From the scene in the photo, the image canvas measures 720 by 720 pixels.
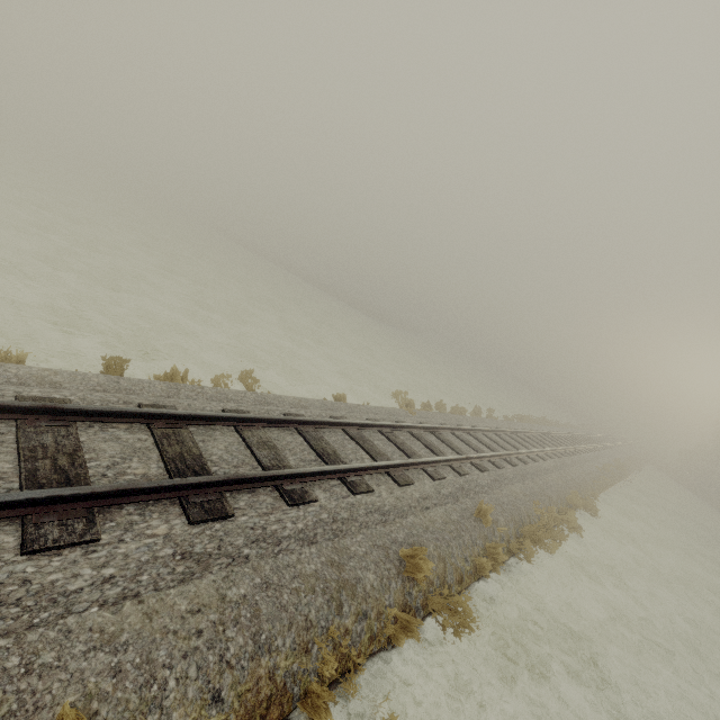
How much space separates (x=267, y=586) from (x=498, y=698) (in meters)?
4.21

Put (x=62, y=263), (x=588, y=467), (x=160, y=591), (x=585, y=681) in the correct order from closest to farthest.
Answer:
(x=160, y=591) < (x=585, y=681) < (x=62, y=263) < (x=588, y=467)

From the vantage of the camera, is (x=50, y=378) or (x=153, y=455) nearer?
(x=153, y=455)

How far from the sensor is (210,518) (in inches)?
167

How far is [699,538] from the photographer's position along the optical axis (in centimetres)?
2041

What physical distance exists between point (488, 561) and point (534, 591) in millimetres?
2360

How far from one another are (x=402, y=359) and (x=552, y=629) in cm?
2315

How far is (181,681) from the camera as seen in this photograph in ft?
9.64

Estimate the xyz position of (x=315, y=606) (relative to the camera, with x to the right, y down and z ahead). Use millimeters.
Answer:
(-506, 2813, 4102)

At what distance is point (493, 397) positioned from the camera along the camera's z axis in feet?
114

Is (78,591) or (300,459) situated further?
(300,459)

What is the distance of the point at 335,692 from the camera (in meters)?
3.65

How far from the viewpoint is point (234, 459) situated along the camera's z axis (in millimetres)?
5555

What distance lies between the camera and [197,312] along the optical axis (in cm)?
1603

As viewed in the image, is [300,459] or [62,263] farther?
[62,263]

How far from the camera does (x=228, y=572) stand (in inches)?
155

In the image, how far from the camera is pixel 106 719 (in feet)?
8.34

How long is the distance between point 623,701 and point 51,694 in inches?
343

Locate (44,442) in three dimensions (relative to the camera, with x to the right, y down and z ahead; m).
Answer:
(-3.60, 0.94, 4.10)

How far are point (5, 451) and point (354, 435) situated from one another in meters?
5.91

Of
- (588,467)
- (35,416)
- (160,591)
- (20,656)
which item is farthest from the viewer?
(588,467)

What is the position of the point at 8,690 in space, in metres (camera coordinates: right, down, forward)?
(-2.34, 2.20, 2.40)
